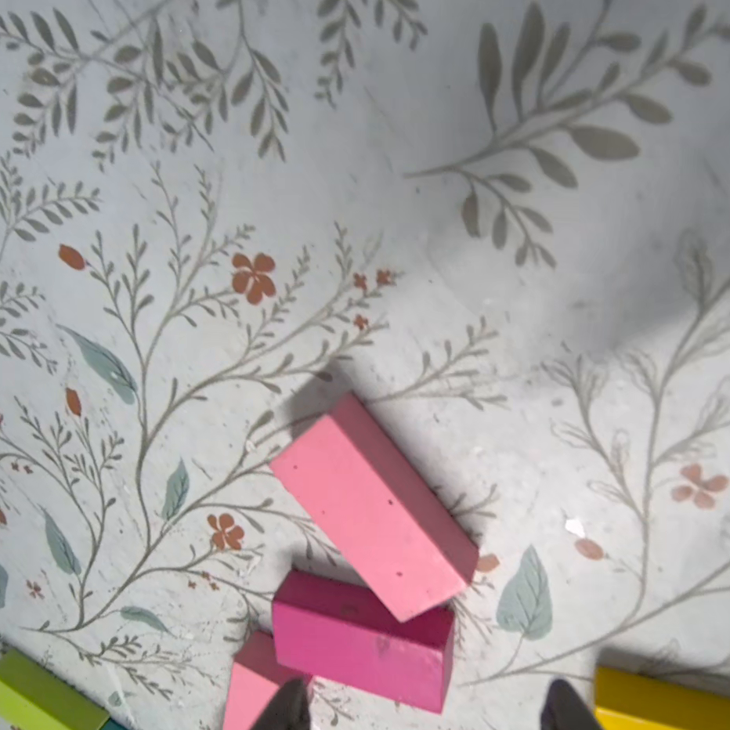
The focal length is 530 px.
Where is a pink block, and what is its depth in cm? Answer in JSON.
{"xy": [346, 471], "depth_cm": 14.5}
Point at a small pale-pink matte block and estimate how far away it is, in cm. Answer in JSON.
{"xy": [258, 673], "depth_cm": 19.4}
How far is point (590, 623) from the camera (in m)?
0.159
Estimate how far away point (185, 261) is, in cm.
15.2
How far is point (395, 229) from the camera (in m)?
0.130
